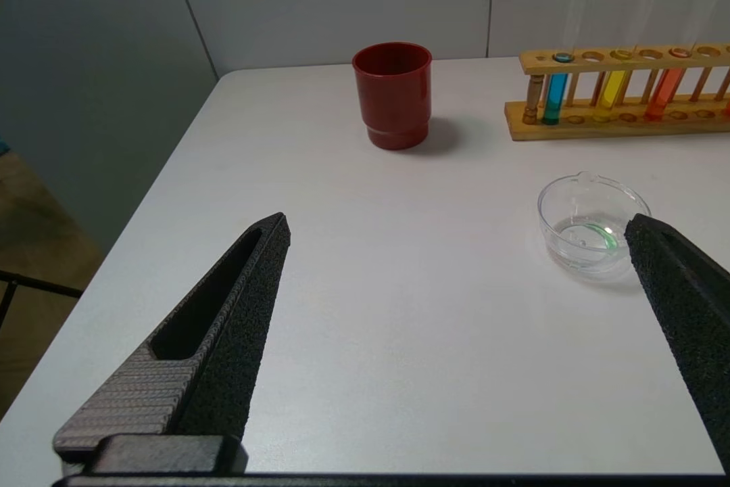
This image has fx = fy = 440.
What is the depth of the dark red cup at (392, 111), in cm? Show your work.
True size ≈ 11.5 cm
Edges: (392, 42), (392, 149)
Apparent size = 149 - 42 = 107 px
Distance = focal length * true size / apparent size = 440 * 11.5 / 107 = 47.3 cm
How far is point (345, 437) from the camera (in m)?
0.278
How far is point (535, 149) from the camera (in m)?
0.480
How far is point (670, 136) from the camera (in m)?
0.489
